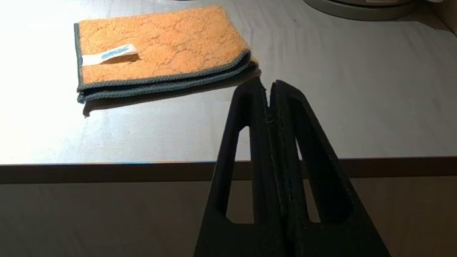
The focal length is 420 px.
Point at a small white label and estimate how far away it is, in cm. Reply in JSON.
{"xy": [124, 50], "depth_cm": 37.4}
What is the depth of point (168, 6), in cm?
49.7
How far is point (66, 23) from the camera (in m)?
0.457
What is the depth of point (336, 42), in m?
0.424
